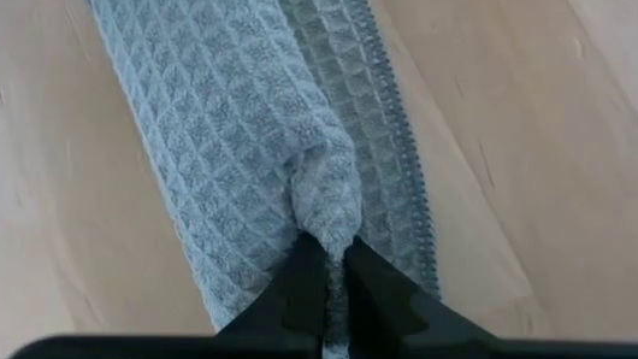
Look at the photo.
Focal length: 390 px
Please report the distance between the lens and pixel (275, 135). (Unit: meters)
0.097 meters
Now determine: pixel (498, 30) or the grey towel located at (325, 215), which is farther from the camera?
pixel (498, 30)
